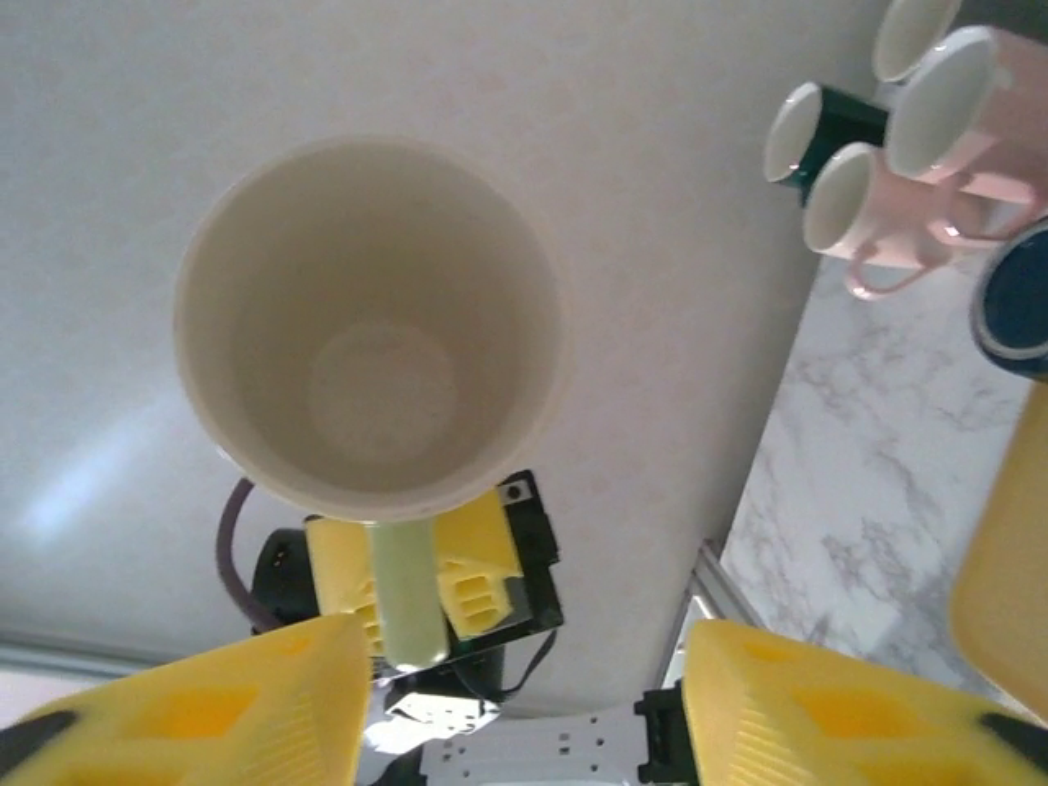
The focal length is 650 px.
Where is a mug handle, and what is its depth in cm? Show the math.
Position in the image: (403, 598)
Opposite edges: (375, 598), (438, 590)
Size in the image = √((438 - 375)² + (598 - 590)²) = 64 px
True size ≈ 1.4 cm
Distance = focal length · true size / size in the image = 650 · 1.4 / 64 = 14.2 cm
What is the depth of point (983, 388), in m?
0.44
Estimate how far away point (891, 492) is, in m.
0.50
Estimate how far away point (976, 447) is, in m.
0.43
